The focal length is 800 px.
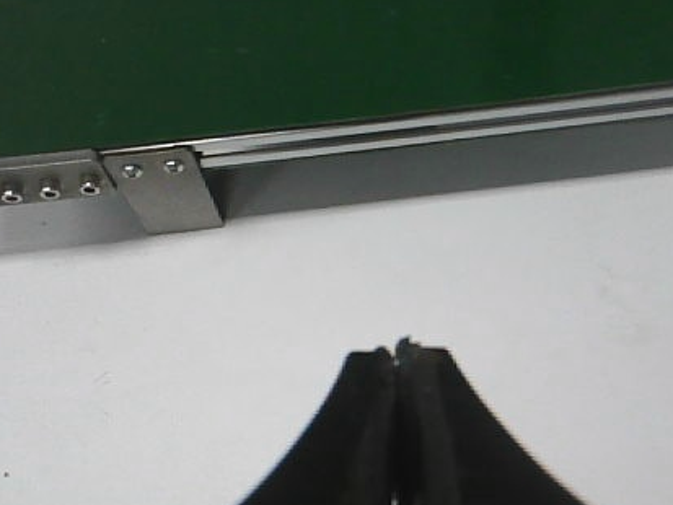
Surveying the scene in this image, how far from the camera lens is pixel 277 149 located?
12.47 inches

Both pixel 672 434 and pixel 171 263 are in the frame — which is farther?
pixel 171 263

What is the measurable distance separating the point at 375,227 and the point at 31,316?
0.507 ft

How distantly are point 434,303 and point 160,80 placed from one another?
0.148 m

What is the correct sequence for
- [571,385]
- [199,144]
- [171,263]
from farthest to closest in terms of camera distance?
[171,263] → [571,385] → [199,144]

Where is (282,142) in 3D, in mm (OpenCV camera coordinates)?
(-21, -43, 313)

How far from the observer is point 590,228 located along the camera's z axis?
365 millimetres

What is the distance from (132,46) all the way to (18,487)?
18.1 cm

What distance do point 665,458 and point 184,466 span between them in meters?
0.194

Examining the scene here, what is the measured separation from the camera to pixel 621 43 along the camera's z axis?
31.9 cm

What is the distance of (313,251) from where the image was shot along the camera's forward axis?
1.203ft

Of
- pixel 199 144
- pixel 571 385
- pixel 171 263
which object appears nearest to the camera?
pixel 199 144

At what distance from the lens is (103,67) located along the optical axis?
326mm

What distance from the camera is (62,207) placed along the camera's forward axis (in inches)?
15.02

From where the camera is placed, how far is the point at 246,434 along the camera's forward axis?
13.20 inches

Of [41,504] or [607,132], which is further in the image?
[607,132]

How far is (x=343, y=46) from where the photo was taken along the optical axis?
32.5cm

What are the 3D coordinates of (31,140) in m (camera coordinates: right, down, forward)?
(-0.115, -0.042, 0.313)

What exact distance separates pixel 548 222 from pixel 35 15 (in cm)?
23.9

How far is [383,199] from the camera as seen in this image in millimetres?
376

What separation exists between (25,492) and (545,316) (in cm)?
22.4

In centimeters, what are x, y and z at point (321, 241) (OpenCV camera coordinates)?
(-0.7, -0.5, 36.8)

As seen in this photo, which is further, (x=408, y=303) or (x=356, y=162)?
(x=356, y=162)
